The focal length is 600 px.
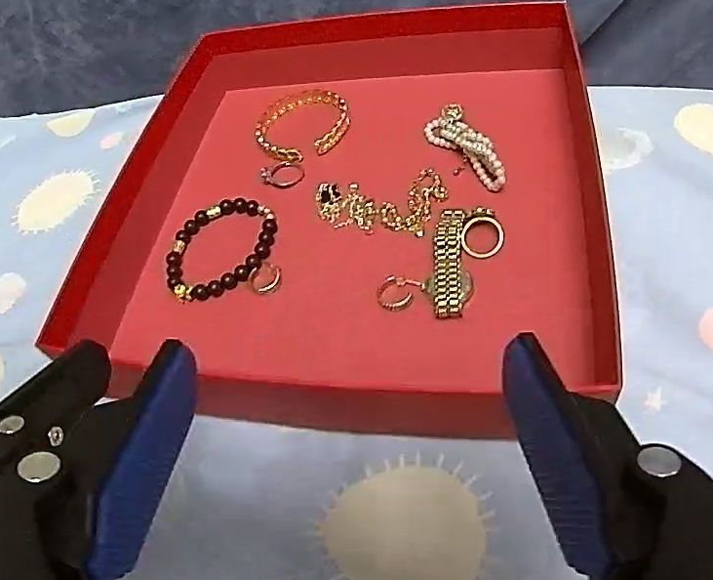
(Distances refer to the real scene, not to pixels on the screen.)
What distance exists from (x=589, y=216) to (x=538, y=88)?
0.116 m

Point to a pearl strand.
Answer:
[467, 143]

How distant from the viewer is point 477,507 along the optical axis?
221 mm

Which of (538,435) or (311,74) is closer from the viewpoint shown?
(538,435)

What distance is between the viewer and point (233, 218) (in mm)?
333

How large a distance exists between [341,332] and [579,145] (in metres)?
0.152

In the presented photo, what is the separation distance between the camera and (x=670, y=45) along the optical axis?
0.644 metres

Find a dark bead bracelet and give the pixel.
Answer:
[219, 252]

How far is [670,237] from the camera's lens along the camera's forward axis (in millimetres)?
267

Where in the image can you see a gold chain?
(373, 212)

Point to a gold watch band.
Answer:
(450,275)

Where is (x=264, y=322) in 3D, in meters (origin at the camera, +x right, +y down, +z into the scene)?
(-0.044, 0.016, 0.289)

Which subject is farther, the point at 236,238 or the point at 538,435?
the point at 236,238

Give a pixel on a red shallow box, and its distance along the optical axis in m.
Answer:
[327,396], 0.216 m

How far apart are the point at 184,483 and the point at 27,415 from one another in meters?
0.133

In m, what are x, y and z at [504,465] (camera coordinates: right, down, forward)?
(0.058, 0.071, 0.227)

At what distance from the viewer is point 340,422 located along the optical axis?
0.237m

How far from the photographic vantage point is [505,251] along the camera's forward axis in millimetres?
282

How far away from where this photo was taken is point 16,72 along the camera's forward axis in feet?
2.992

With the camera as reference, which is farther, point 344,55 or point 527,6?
point 344,55

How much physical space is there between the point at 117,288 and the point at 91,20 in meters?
0.724

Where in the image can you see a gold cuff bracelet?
[303, 129]

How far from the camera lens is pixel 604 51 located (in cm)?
67.8
